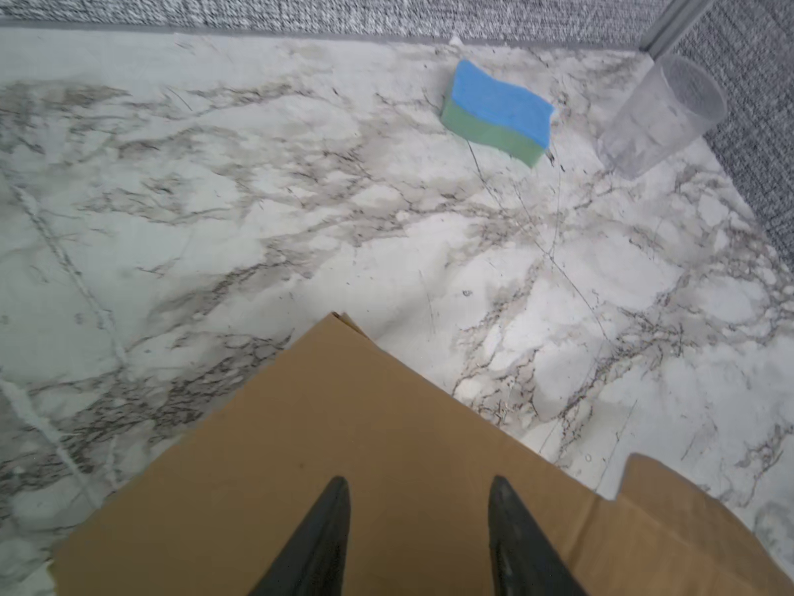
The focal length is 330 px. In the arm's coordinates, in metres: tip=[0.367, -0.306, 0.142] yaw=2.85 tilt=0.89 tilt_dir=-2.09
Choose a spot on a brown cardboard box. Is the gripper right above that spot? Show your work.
Brown cardboard box: at (202, 489)
Where the gripper would land: (355, 475)
Offset right in the picture: about -0.075 m
Offset up in the picture: about -0.002 m
Picture right, in the arm's axes = (cos(yaw), sin(yaw)) = (cos(2.85), sin(2.85)) = (-0.958, 0.287)
Picture up, in the arm's axes = (-sin(yaw), cos(yaw)) = (-0.287, -0.958)
Move = offset right * picture right + offset up * picture up = -0.075 * (-0.958, 0.287) + (-0.002) * (-0.287, -0.958) = (0.072, -0.020) m
Goal = tip + move = (0.367, -0.306) + (0.072, -0.020) = (0.439, -0.326) m
Length of the move = sqrt(0.072^2 + (-0.020)^2) = 0.075 m
Lined up (within 0.02 m)? 0.075 >= 0.02, so no
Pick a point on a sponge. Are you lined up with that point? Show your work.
Sponge: at (493, 112)
Where the gripper would land: (355, 475)
Offset right in the picture: about 0.109 m
Offset up in the picture: about 0.298 m
Picture right, in the arm's axes = (cos(yaw), sin(yaw)) = (cos(2.85), sin(2.85)) = (-0.958, 0.287)
Picture up, in the arm's axes = (-sin(yaw), cos(yaw)) = (-0.287, -0.958)
Move = offset right * picture right + offset up * picture up = 0.109 * (-0.958, 0.287) + 0.298 * (-0.287, -0.958) = (-0.190, -0.254) m
Goal = tip + move = (0.367, -0.306) + (-0.190, -0.254) = (0.177, -0.560) m
Length of the move = sqrt((-0.190)^2 + (-0.254)^2) = 0.317 m
Lined up (within 0.02 m)? 0.317 >= 0.02, so no
